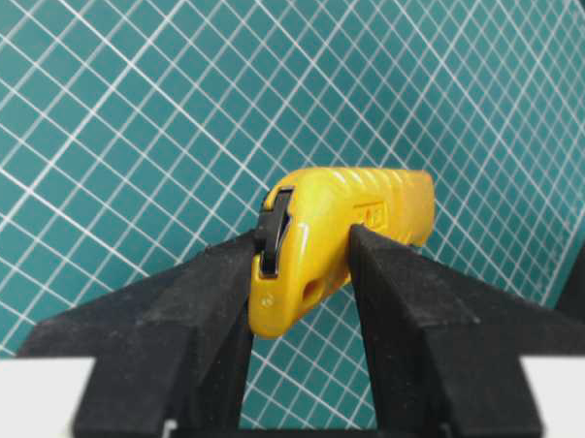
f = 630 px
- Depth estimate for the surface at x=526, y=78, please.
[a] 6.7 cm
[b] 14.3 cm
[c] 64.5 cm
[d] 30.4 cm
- [d] 30.4 cm
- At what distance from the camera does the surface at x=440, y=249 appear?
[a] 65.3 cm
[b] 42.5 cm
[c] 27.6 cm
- [c] 27.6 cm
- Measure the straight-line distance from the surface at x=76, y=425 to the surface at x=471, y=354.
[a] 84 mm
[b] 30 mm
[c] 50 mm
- [c] 50 mm
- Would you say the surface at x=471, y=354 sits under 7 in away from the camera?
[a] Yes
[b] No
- [a] Yes
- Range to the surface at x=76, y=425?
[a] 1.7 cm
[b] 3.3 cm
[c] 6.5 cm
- [c] 6.5 cm
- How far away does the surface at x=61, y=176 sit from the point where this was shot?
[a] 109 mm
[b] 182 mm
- [b] 182 mm
